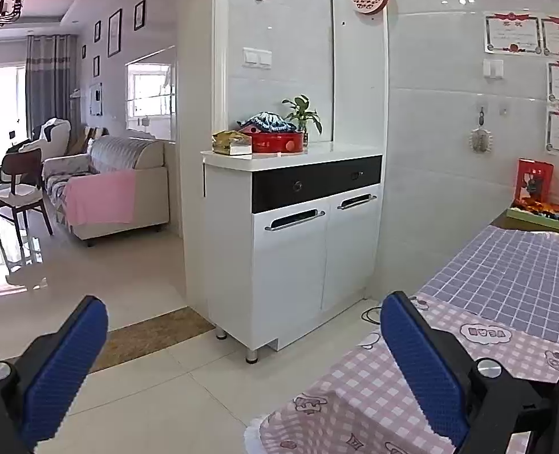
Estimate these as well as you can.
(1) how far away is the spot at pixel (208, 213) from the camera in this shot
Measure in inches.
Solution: 55.8 in
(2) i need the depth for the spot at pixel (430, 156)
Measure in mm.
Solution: 1579 mm
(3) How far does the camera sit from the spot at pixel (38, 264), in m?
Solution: 2.108 m
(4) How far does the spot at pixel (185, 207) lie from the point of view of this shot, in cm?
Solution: 163.5 cm
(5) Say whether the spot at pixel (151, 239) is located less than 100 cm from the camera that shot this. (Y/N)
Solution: N
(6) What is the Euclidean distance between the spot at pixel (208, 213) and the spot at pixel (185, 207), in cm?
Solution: 27.1 cm
